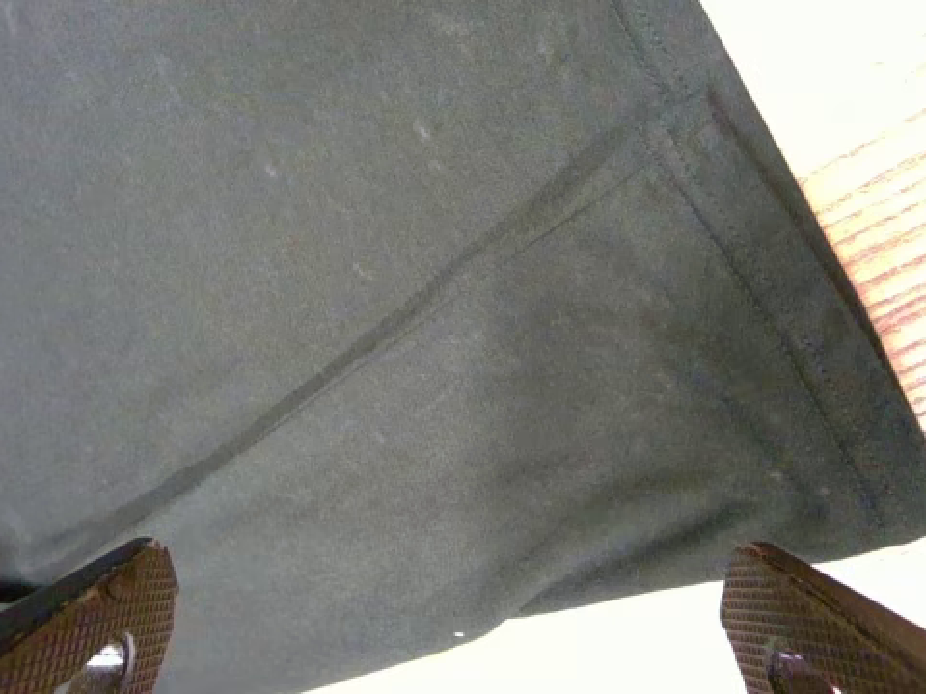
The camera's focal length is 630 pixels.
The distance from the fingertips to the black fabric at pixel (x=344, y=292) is 14.3 cm.
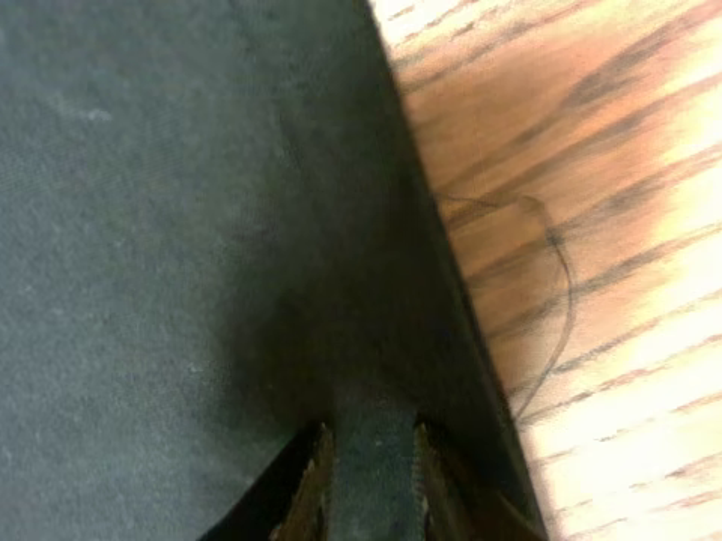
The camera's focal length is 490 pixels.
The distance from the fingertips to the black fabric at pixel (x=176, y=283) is 4.8 cm.
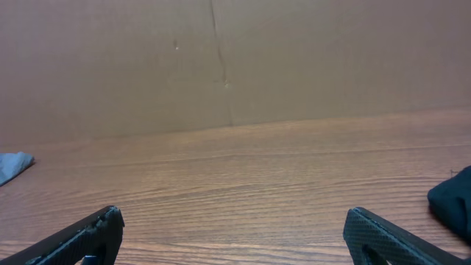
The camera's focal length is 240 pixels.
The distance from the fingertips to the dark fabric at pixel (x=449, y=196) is 32.2 cm.
